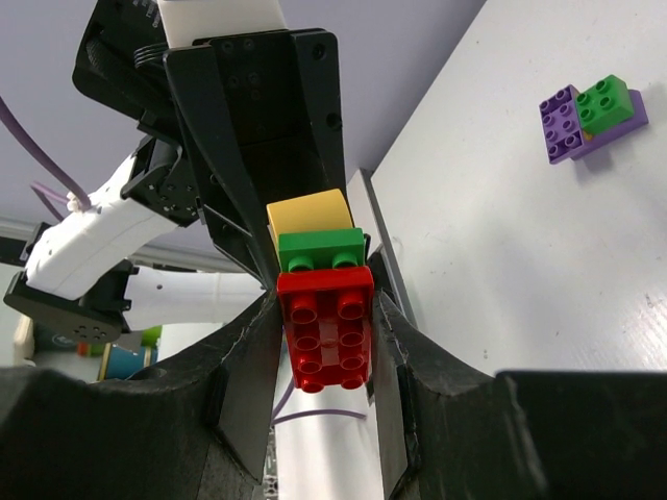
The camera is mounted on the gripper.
To crop this photo so the purple brick at pixel (x=564, y=138) is cut out but the red lego at pixel (x=325, y=302) stays in, which side should be trimmed: left or right?
=> Right.
Which way, left or right in the image, would the green brick at pixel (x=606, y=104) be shoved if the red lego at pixel (x=325, y=302) were pushed straight into it?
=> Right.
When the purple brick at pixel (x=564, y=138) is dragged toward the photo's centre, which side of it trails, left or right?
=> Right.
If the camera moved only as far as the green brick at pixel (x=606, y=104) is away, would it still fall short of the red lego at pixel (x=325, y=302)?
=> No.
